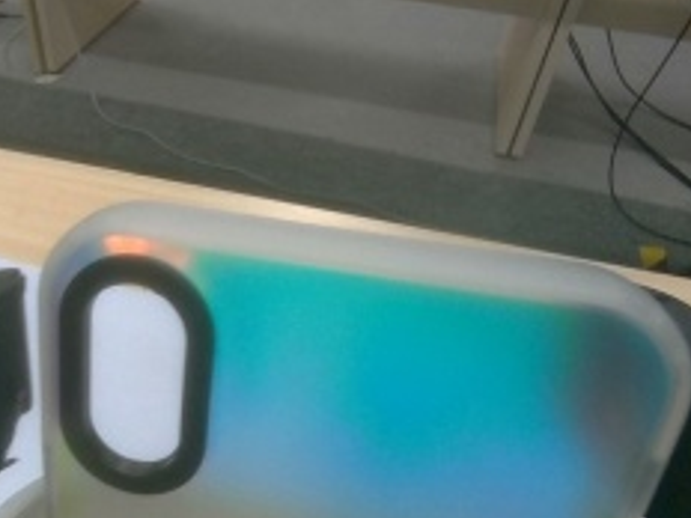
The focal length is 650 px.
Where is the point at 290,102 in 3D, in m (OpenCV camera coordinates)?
(-0.148, -0.407, 1.686)

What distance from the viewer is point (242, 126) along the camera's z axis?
156.7 centimetres

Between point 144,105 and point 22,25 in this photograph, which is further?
point 22,25

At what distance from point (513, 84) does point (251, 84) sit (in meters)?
0.651

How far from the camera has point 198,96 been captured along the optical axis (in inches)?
64.55

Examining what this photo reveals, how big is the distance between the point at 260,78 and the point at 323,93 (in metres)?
0.177

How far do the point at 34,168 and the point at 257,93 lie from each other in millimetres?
1408

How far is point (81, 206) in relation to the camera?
323 millimetres

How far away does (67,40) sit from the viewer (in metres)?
1.644

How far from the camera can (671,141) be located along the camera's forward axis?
176.0cm

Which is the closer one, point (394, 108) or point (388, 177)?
point (388, 177)

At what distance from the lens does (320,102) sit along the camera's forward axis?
1.707 metres

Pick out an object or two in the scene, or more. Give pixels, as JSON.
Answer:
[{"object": "phone case", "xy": [376, 403]}]

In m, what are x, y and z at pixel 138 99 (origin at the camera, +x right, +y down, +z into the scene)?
(-0.529, -0.408, 1.591)

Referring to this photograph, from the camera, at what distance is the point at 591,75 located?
1.901 metres

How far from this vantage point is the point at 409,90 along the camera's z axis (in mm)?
1815

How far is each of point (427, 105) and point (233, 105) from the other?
0.511m
